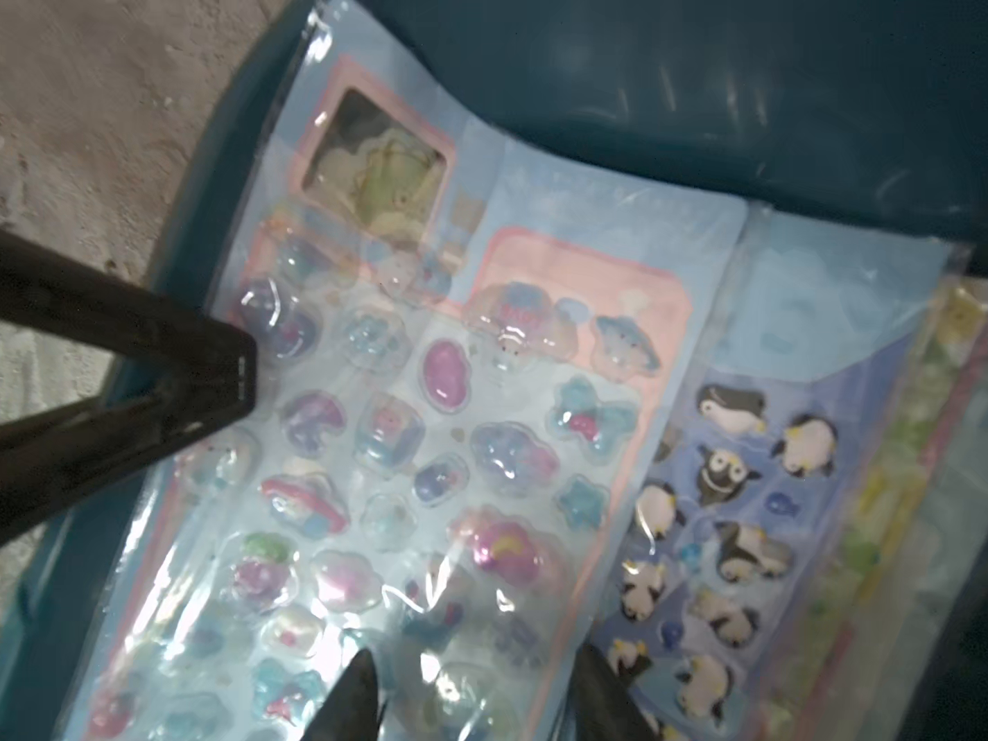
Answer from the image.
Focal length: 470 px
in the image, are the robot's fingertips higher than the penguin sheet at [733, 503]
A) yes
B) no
B
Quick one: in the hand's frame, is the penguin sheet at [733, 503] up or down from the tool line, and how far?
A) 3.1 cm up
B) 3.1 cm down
A
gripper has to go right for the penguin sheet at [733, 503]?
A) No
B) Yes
B
